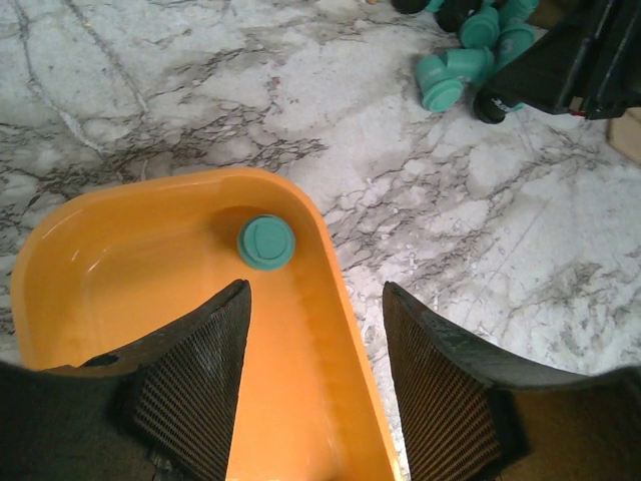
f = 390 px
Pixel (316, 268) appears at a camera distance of 0.247 m.
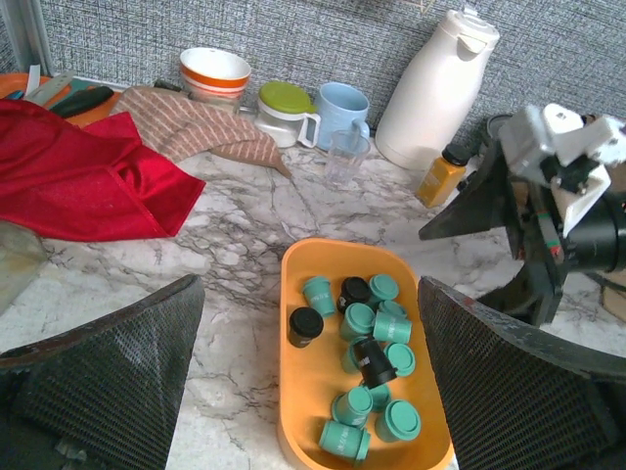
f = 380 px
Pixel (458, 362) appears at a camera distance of 0.108 m.
